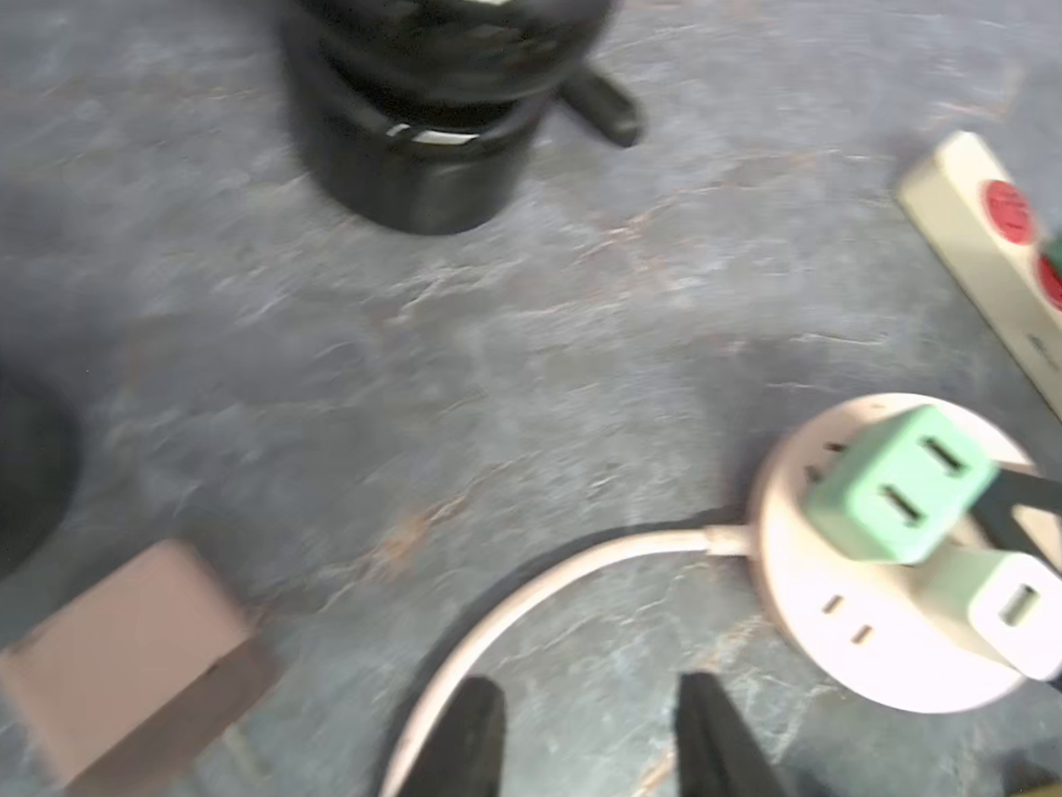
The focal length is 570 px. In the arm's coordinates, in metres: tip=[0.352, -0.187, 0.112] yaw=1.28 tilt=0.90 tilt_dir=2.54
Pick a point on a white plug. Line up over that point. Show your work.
White plug: pixel (997, 599)
Going straight down, the gripper lands at: (468, 665)
Offset right in the image ≈ 0.131 m
Offset up in the image ≈ 0.017 m
Image right, in the arm's axes = (cos(yaw), sin(yaw)) = (cos(1.28), sin(1.28)) = (0.287, 0.958)
Image up, in the arm's axes = (-sin(yaw), cos(yaw)) = (-0.958, 0.287)
Move = offset right * image right + offset up * image up = 0.131 * (0.287, 0.958) + 0.017 * (-0.958, 0.287) = (0.021, 0.130) m
Target = tip + move = (0.352, -0.187) + (0.021, 0.130) = (0.373, -0.057) m
Distance to move = sqrt(0.021^2 + 0.130^2) = 0.132 m
Lined up already (within 0.02 m)? 0.132 >= 0.02, so no
